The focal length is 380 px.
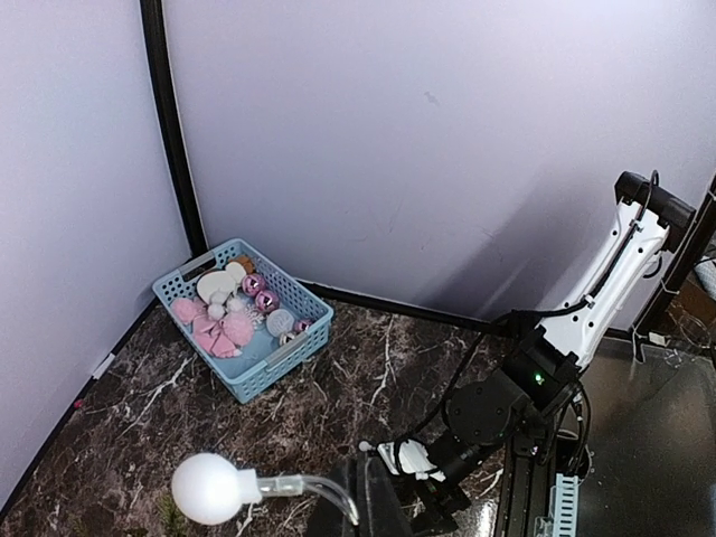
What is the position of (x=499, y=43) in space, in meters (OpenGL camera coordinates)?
(0.211, 0.316, -0.443)

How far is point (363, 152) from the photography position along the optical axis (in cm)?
62.5

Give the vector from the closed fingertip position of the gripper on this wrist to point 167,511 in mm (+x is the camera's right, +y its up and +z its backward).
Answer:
(-259, -289, -335)

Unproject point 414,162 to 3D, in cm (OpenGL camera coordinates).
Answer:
(10.8, 17.6, -60.9)

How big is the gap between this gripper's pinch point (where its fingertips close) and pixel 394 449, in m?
0.294

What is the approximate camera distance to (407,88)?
0.531 meters

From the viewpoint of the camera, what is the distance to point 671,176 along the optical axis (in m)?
0.457

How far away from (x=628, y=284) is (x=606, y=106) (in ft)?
0.970

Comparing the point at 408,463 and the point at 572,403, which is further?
the point at 572,403

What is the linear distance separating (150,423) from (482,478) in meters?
0.522

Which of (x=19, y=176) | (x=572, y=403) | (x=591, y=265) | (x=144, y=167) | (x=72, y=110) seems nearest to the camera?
(x=591, y=265)

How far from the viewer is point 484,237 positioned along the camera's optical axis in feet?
2.144

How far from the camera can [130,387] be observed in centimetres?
58.0

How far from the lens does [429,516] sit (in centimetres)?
32.7

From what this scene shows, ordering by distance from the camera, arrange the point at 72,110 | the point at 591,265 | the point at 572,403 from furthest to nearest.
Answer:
the point at 572,403 → the point at 72,110 → the point at 591,265

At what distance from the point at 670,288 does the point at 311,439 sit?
700mm

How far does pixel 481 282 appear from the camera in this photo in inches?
28.31

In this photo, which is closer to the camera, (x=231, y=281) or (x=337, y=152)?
(x=337, y=152)

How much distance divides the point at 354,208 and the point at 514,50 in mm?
393

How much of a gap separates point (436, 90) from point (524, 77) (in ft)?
0.434

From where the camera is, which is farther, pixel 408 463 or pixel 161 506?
pixel 161 506

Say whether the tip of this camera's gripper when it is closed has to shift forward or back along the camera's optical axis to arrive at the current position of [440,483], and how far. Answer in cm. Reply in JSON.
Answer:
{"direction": "forward", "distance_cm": 26.0}

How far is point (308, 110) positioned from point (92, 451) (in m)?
0.674

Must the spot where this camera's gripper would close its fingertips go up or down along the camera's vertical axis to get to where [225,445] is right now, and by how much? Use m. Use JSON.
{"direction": "down", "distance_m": 0.211}

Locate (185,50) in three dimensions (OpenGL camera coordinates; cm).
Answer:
(-30.0, 40.2, -58.3)

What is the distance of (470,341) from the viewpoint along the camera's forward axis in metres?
0.673

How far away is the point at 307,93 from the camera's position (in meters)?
0.583
